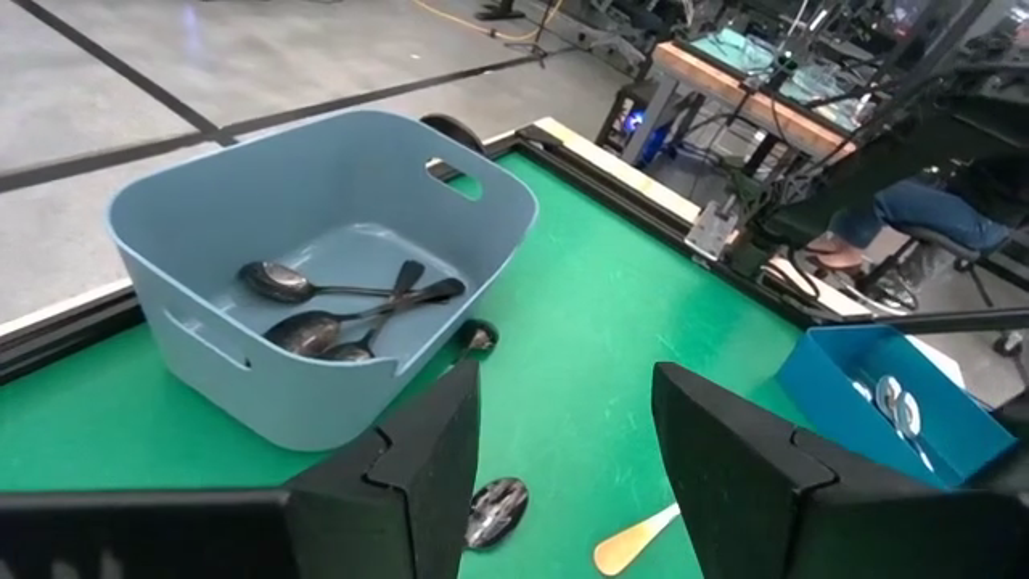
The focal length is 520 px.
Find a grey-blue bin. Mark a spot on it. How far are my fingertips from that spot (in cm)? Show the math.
Where the fingertips would meet: at (568, 385), depth ≈ 11.0 cm
Grey-blue bin: at (319, 198), depth ≈ 44.9 cm
Forward = object depth - fingertip depth = 44.9 - 11.0 = 33.9 cm
Right of the fingertips ≈ -18.4 cm
Down from the fingertips ≈ -10.2 cm
Straight-line distance = √(forward² + right² + down²) = √(33.9² + (-18.4)² + (-10.2)²) = 39.9 cm
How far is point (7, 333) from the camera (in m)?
0.305
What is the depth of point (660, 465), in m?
0.432
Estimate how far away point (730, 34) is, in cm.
228.0
